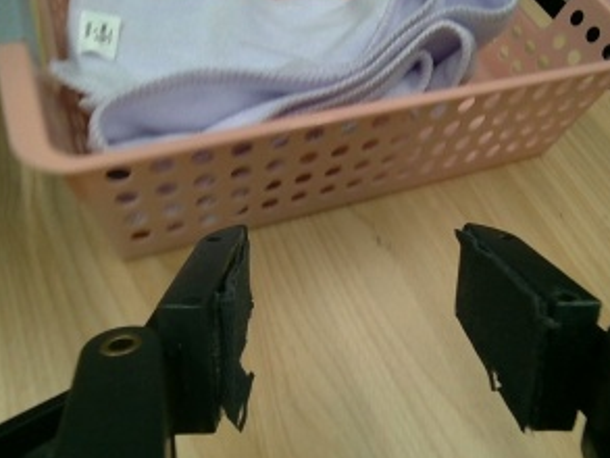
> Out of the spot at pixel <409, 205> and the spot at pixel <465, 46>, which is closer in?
spot at pixel <465, 46>
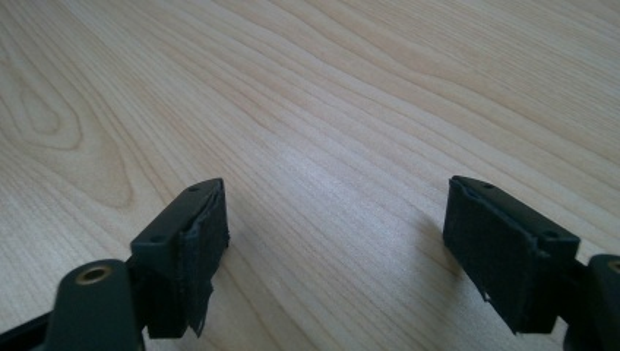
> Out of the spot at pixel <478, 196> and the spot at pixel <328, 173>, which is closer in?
spot at pixel <478, 196>
